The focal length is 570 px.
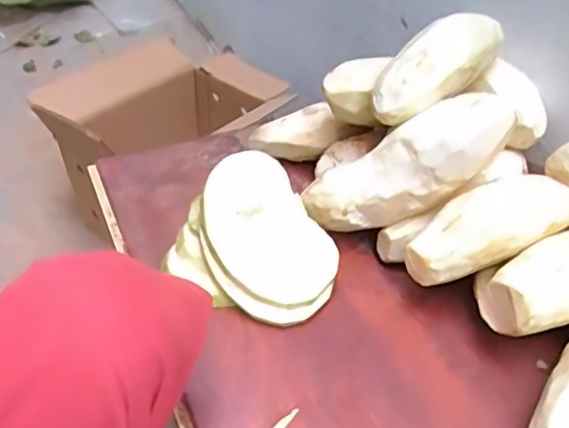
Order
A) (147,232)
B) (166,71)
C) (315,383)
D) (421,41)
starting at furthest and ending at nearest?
(166,71) > (147,232) > (421,41) > (315,383)

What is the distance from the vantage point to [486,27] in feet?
1.646

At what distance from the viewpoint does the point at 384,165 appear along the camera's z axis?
1.551 ft

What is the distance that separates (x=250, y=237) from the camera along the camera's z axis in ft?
1.549

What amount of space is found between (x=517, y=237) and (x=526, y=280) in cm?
3.8

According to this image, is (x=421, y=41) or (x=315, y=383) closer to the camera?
(x=315, y=383)

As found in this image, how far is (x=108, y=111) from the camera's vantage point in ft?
2.661

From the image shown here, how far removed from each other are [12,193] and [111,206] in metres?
0.491

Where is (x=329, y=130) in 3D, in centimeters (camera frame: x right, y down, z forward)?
(4.5, -8.2, 56.6)

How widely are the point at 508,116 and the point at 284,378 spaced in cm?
26.5

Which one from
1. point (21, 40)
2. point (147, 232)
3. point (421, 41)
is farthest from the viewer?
point (21, 40)

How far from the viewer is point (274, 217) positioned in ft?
1.578

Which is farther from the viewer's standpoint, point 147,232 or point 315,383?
point 147,232

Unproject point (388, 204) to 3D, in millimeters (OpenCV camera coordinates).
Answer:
(88, -8, 485)

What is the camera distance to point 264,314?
0.466 meters

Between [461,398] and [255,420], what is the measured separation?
0.159 metres

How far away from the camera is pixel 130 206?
560mm

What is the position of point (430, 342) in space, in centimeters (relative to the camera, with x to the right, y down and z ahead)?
(12.0, 10.6, 47.1)

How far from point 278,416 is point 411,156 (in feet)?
0.745

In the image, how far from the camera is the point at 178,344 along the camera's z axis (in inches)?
12.14

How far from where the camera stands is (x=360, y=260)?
1.709 ft

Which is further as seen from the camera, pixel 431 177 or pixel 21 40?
pixel 21 40
